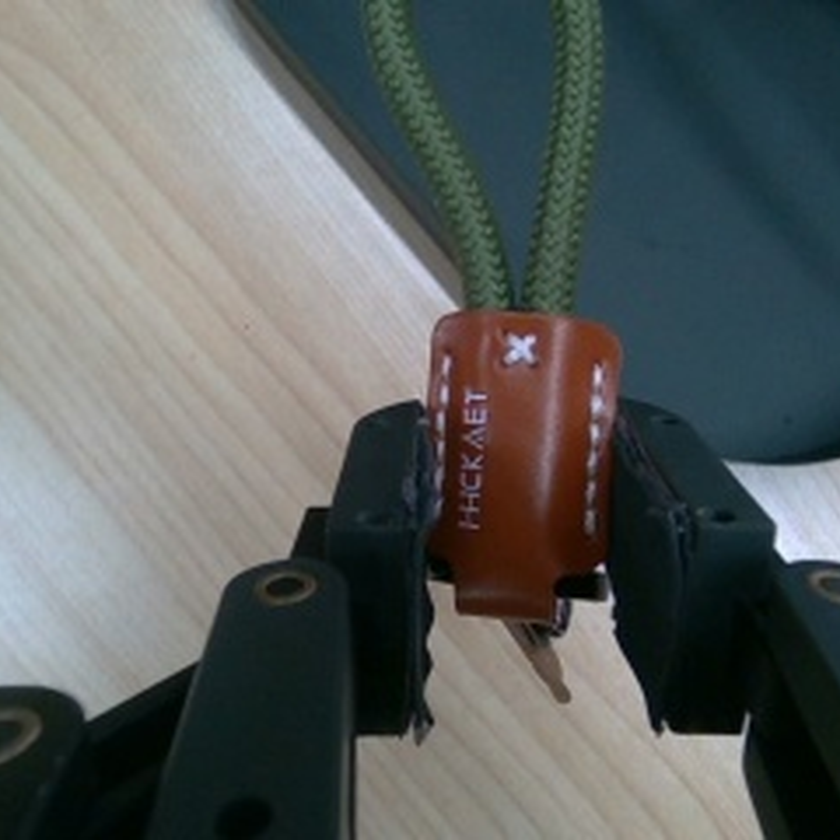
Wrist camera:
Taking the dark tray at pixel <824, 218> as reference, the tan leather charm at pixel <526, 365> appears on the left side in the photo.
Pushing the tan leather charm at pixel <526, 365> to the dark tray at pixel <824, 218> moves it, in depth from the camera, farther
Vertical direction in the photo, the dark tray at pixel <824, 218> to the tan leather charm at pixel <526, 365>: down.
